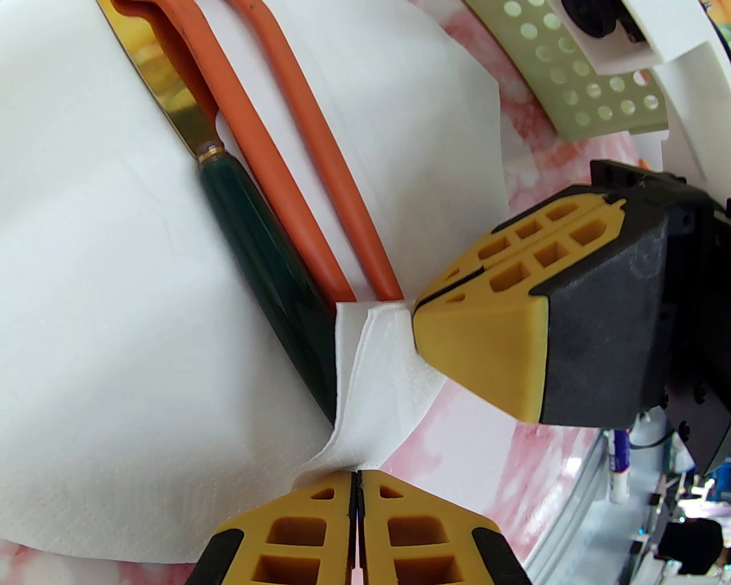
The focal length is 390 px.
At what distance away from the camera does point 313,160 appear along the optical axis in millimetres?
96

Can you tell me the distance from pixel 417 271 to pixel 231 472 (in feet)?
0.253

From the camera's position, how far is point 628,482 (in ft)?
0.748

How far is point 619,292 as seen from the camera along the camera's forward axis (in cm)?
6.6

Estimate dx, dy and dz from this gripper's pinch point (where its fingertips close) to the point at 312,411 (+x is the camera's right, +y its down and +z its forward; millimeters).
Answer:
(-6, -17, 1)

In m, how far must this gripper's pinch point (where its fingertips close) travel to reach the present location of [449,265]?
0.067

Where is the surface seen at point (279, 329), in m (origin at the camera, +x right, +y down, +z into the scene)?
(-0.017, 0.008, 0.084)

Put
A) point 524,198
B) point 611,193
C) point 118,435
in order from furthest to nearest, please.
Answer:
point 524,198
point 611,193
point 118,435

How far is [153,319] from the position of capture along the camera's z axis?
0.235ft

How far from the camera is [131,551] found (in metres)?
0.061

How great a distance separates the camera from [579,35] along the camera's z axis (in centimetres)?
7.4

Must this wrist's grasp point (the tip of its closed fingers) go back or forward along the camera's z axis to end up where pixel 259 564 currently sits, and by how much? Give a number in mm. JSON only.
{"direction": "back", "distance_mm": 39}

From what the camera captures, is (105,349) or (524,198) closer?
(105,349)

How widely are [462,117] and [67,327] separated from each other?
147 mm

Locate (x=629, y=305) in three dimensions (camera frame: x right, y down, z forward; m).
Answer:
(0.058, 0.002, 0.067)

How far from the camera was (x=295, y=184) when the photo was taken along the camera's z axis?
8.7cm

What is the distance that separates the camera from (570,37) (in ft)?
0.446

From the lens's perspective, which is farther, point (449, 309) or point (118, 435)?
point (449, 309)

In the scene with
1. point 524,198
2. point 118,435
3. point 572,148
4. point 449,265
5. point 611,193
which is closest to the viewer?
point 118,435

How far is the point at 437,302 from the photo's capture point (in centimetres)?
9.7

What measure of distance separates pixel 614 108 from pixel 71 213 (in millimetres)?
236

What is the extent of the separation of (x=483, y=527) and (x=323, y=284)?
6.4 centimetres

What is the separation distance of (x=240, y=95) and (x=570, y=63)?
0.572 feet

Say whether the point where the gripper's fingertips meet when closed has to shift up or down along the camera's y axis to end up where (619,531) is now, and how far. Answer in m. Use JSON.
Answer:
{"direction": "down", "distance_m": 0.258}

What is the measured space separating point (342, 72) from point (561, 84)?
0.140 metres

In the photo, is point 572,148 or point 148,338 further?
point 572,148

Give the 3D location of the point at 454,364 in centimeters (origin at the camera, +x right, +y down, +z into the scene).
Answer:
(2.5, 1.8, 9.4)
